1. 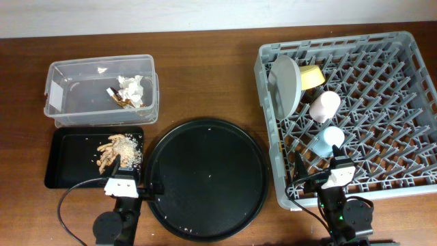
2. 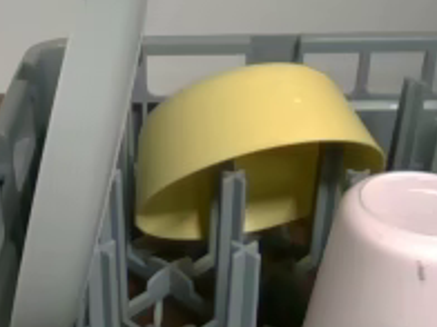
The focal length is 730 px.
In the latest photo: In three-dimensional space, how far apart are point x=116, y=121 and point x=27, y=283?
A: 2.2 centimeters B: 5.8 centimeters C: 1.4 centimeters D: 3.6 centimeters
B
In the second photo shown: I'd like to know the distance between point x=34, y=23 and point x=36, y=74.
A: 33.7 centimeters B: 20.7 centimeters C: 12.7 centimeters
B
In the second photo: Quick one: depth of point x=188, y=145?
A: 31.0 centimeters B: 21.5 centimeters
A
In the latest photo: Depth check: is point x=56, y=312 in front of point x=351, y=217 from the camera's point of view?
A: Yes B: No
A
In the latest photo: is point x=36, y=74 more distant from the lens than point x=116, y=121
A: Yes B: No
A
